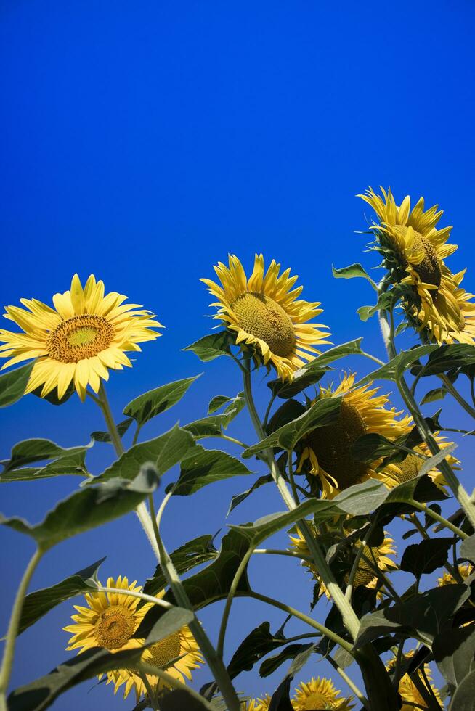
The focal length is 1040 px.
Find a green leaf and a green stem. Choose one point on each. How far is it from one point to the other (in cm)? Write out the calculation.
Green leaf: pixel (208, 579), depth ≈ 127.2 cm
Green stem: pixel (301, 524), depth ≈ 141.8 cm
Difference across the image ≈ 13.0 cm
Depth difference = 141.8 - 127.2 = 14.6 cm
Distance = √(difference across the image² + depth difference²) = √(13.0² + 14.6²) = 19.5 cm
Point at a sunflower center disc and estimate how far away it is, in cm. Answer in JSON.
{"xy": [340, 446], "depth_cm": 163.1}
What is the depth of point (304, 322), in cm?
178.5
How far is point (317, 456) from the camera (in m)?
1.62
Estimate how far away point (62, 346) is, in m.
1.39
